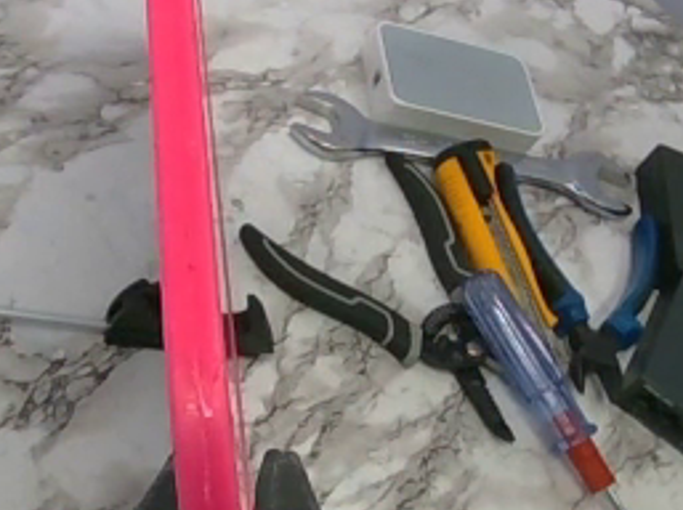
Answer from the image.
**Question:** Tell me if the wrench located at (591, 179) is up or down from the small white box located at (439, 86) in this photo.
**Answer:** Down

**Question:** quick one: does the wrench located at (591, 179) move right or left to get to the small white box located at (439, 86)?
**Answer:** Left

